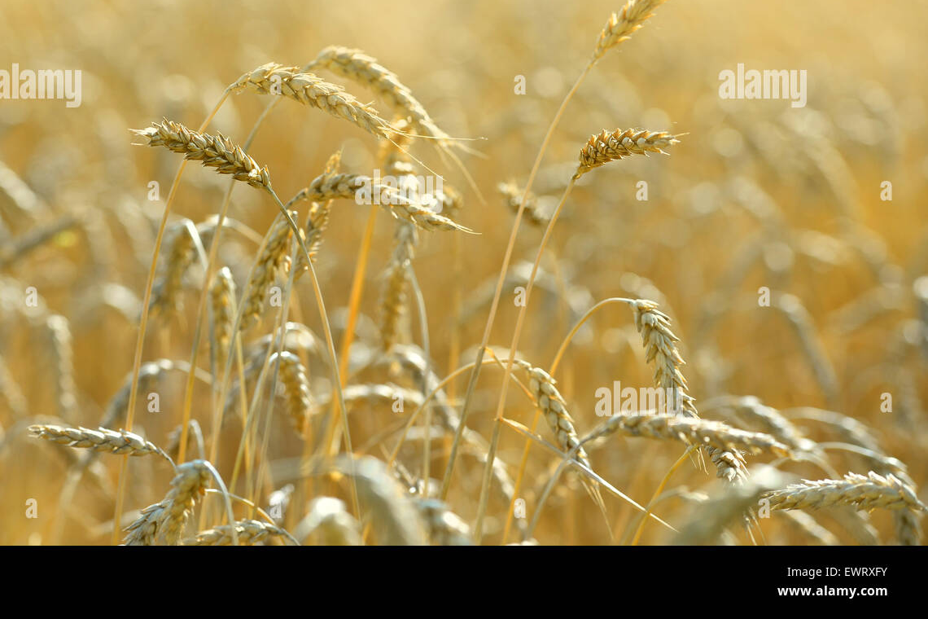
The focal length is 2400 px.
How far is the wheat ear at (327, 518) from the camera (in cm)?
124.9
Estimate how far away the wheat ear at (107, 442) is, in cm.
138.2
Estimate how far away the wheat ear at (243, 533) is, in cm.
138.5
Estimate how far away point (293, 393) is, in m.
1.523
